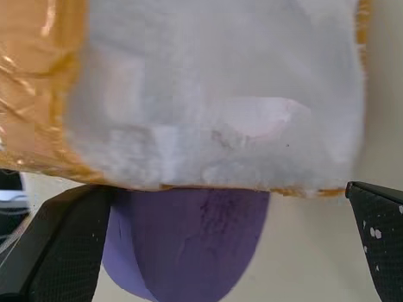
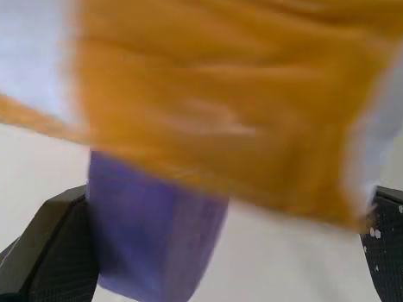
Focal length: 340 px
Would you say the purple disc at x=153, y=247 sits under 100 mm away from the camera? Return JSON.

{"answer": true}

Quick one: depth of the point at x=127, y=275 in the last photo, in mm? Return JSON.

{"answer_mm": 82}

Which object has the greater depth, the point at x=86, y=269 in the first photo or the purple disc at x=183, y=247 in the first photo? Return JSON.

{"answer": "purple disc at x=183, y=247 in the first photo"}

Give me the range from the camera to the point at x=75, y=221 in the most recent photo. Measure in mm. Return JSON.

{"answer_mm": 74}

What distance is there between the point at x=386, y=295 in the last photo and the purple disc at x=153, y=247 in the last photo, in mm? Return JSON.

{"answer_mm": 57}

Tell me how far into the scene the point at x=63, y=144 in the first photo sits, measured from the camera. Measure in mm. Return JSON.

{"answer_mm": 67}

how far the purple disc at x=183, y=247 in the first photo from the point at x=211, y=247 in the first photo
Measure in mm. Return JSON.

{"answer_mm": 13}

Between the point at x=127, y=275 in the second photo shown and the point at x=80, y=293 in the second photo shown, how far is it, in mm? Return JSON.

{"answer_mm": 12}

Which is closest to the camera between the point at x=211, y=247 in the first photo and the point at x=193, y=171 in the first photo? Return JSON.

{"answer": "point at x=193, y=171 in the first photo"}

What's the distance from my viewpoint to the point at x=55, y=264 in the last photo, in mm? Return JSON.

{"answer_mm": 65}

